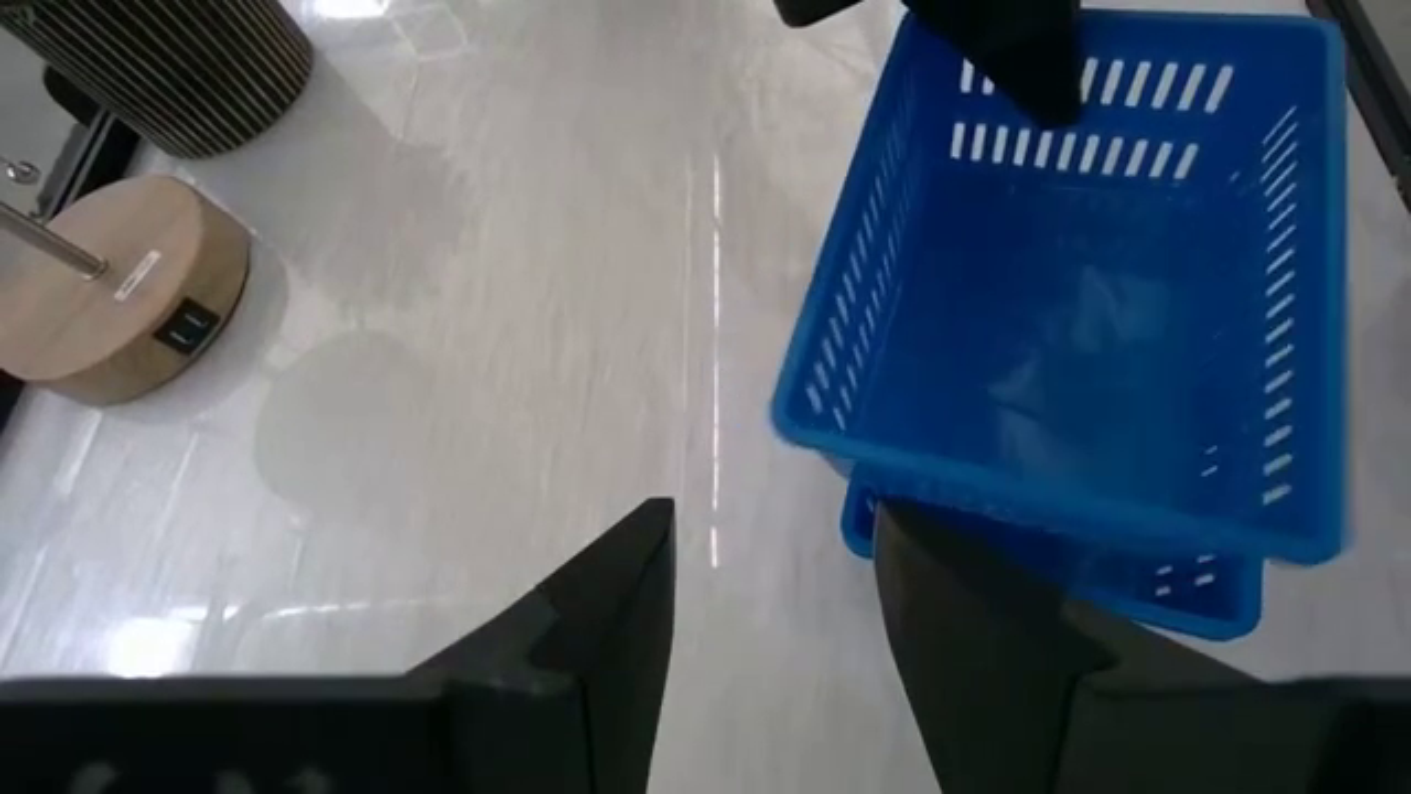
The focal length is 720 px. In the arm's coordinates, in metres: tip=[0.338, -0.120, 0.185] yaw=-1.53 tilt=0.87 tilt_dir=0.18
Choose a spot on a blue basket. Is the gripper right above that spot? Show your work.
Blue basket: at (1187, 594)
Going straight down, the gripper lands at: (823, 695)
Gap right in the picture ≈ 0.117 m
Gap up in the picture ≈ 0.019 m
Picture right, in the arm's axes = (cos(yaw), sin(yaw)) = (cos(-1.53), sin(-1.53)) = (0.041, -0.999)
Picture up, in the arm's axes = (-sin(yaw), cos(yaw)) = (0.999, 0.041)
Move = gap right × picture right + gap up × picture up = 0.117 × (0.041, -0.999) + 0.019 × (0.999, 0.041) = (0.024, -0.116) m
Goal = tip + move = (0.338, -0.120) + (0.024, -0.116) = (0.362, -0.236) m
Length of the move = √(0.024² + (-0.116)²) = 0.118 m
Lined up (within 0.02 m)? 0.118 ≥ 0.02, so no
